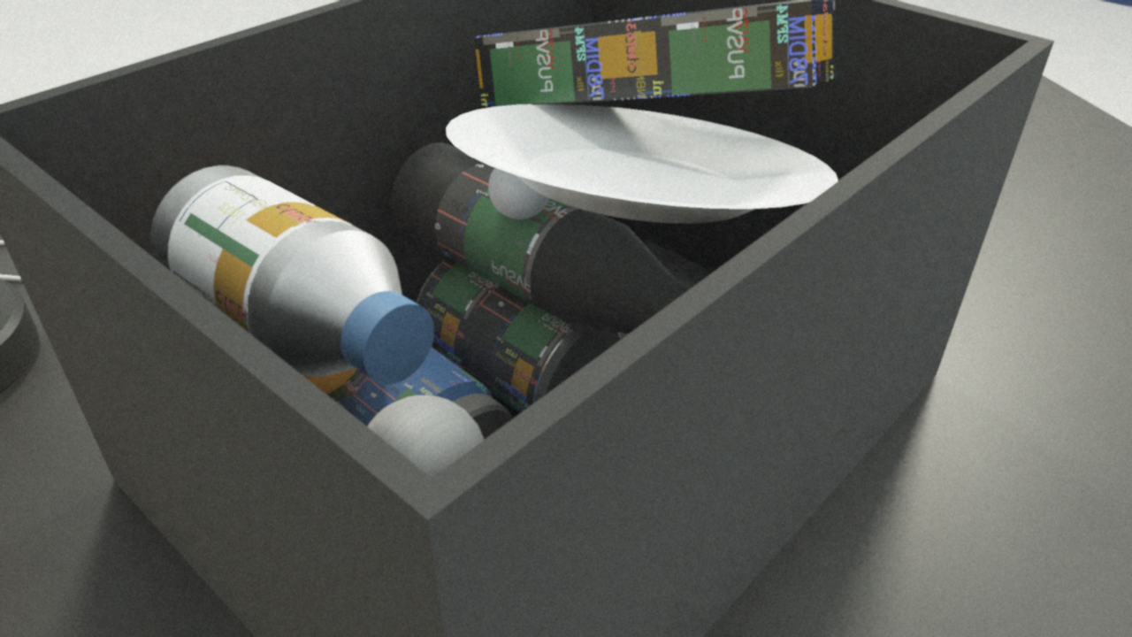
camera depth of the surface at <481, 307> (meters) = 0.513
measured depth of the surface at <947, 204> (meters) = 0.422
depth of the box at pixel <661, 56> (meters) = 0.446
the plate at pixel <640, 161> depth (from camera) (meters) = 0.463
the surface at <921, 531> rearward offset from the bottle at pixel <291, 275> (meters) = 0.174
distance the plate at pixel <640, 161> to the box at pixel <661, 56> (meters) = 0.053
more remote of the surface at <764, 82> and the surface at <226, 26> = surface at <226, 26>
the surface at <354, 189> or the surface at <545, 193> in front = surface at <545, 193>
